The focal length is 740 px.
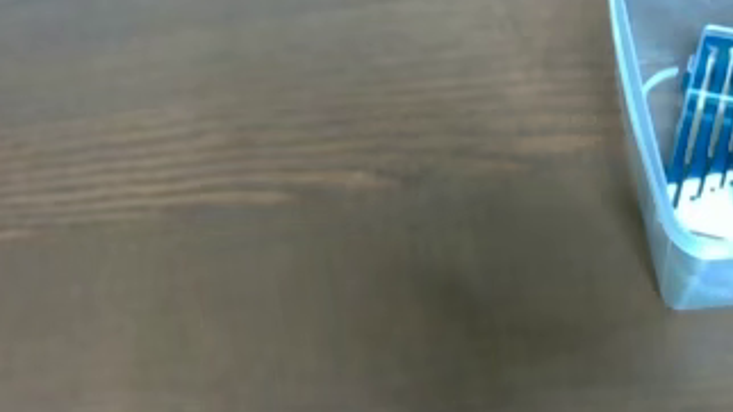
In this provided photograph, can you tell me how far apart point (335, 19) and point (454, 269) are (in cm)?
20.1

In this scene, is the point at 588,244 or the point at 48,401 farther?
the point at 48,401

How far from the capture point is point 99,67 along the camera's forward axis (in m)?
0.524

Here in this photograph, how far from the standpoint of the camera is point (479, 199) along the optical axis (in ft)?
1.346

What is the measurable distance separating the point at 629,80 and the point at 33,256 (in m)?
0.348

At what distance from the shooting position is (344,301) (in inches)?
15.74

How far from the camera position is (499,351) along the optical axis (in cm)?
36.6

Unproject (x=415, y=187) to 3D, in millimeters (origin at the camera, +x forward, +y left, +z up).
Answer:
(424, -29, 10)

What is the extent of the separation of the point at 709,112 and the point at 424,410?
217mm

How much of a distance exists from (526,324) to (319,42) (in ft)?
0.771

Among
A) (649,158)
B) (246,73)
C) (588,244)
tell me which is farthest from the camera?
(246,73)

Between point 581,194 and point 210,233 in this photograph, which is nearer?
point 581,194

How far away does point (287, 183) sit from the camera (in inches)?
17.54

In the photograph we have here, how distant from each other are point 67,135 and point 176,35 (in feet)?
0.311

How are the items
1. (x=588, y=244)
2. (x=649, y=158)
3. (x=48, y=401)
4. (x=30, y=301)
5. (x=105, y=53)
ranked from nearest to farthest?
(x=649, y=158), (x=588, y=244), (x=48, y=401), (x=30, y=301), (x=105, y=53)

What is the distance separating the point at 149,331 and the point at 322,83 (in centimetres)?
17.8

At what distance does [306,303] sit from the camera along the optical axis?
1.327 feet

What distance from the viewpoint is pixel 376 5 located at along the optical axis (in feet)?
1.637

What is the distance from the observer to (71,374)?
1.367 feet

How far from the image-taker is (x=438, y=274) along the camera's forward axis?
39.4cm

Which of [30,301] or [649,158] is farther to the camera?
[30,301]

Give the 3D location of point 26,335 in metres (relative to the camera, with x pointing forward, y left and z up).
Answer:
(0.434, 0.181, -0.071)

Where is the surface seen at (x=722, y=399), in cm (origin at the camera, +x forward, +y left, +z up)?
(32.7, -16.9, -9.3)
